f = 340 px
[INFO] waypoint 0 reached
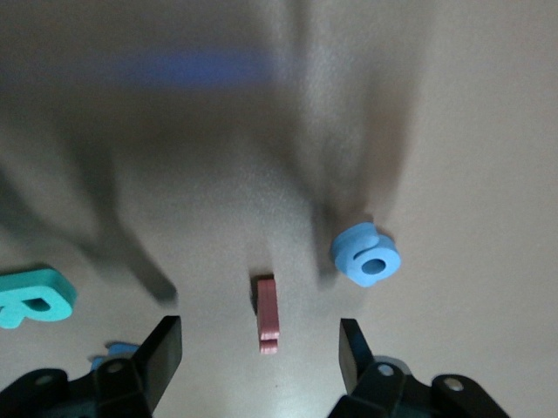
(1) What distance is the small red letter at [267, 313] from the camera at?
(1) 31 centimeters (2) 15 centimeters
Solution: (2) 15 centimeters
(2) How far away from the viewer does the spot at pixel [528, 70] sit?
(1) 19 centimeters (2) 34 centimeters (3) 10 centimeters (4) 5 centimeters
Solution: (3) 10 centimeters
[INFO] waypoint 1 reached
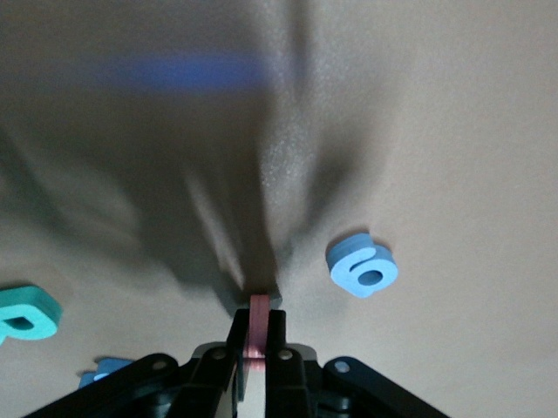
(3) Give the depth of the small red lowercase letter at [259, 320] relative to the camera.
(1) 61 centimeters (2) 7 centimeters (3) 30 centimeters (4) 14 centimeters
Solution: (4) 14 centimeters
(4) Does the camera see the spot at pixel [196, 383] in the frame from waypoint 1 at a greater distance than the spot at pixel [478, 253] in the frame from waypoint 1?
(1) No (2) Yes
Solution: (1) No
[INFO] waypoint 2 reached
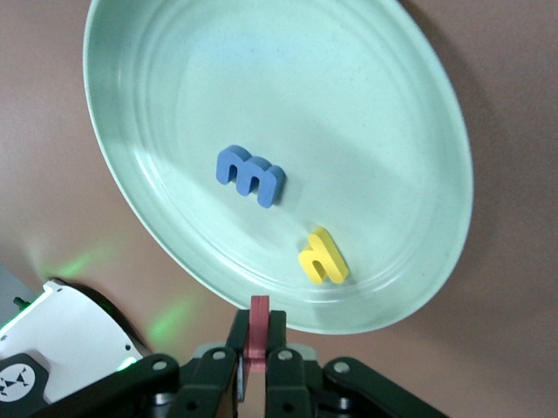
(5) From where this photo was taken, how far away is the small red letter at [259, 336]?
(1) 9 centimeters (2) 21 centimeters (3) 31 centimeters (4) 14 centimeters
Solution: (4) 14 centimeters
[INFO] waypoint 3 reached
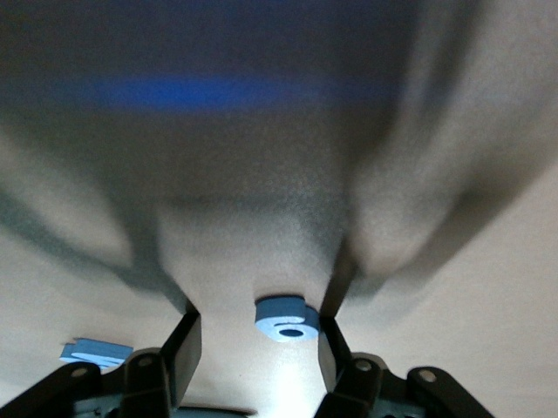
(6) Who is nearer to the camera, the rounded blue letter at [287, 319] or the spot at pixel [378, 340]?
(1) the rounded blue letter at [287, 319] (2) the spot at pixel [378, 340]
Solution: (1) the rounded blue letter at [287, 319]
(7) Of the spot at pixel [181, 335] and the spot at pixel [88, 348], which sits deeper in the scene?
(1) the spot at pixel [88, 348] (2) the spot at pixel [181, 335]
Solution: (1) the spot at pixel [88, 348]
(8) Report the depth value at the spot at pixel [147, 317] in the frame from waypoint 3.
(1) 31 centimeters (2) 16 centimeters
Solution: (2) 16 centimeters
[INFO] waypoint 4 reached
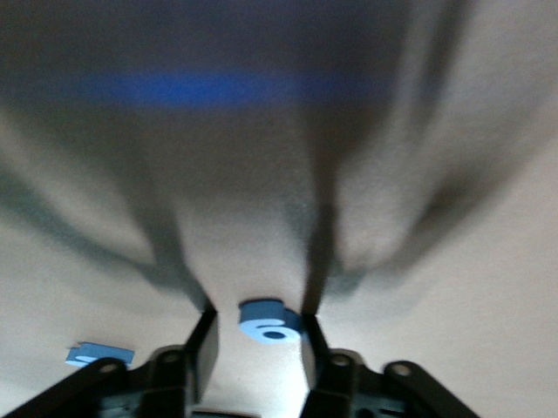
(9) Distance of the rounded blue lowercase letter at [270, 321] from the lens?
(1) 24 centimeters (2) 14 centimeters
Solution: (2) 14 centimeters
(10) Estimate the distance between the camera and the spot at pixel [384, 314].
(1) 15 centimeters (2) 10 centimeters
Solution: (1) 15 centimeters
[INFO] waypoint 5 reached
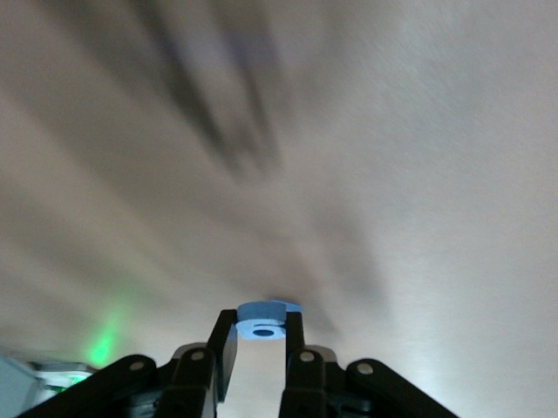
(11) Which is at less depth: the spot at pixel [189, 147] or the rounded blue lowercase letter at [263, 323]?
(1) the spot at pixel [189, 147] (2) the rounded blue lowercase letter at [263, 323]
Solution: (2) the rounded blue lowercase letter at [263, 323]
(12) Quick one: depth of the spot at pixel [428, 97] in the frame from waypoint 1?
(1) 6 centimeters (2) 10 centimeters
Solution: (2) 10 centimeters
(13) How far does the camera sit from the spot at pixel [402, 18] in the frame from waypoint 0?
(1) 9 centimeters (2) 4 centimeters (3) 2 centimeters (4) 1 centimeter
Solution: (1) 9 centimeters
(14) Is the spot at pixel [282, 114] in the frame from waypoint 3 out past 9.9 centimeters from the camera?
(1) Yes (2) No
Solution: (2) No
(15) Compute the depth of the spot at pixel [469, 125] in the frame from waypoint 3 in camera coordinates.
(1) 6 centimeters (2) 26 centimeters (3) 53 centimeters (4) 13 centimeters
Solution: (1) 6 centimeters
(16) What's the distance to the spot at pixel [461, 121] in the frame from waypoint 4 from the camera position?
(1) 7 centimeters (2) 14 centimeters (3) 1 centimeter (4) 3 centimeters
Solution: (1) 7 centimeters
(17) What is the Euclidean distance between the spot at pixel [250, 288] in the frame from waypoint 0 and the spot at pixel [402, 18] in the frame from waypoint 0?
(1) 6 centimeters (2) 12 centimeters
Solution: (2) 12 centimeters
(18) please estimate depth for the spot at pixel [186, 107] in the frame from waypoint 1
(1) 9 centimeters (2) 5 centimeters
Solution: (1) 9 centimeters
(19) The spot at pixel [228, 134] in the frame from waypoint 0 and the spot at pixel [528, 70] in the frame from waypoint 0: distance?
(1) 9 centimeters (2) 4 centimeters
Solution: (1) 9 centimeters
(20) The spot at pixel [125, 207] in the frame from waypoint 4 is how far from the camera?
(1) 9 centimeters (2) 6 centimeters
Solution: (1) 9 centimeters
